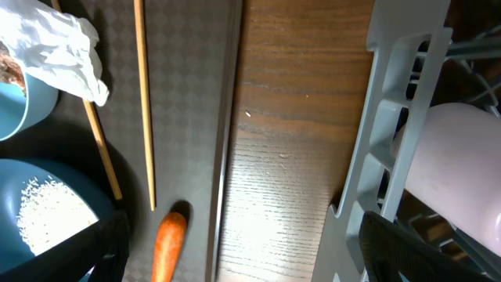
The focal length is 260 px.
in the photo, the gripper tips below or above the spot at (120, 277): above
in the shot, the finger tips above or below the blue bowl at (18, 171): below
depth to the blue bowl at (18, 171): 0.291 m
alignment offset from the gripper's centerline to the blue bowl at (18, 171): 0.267 m left; 0.084 m down
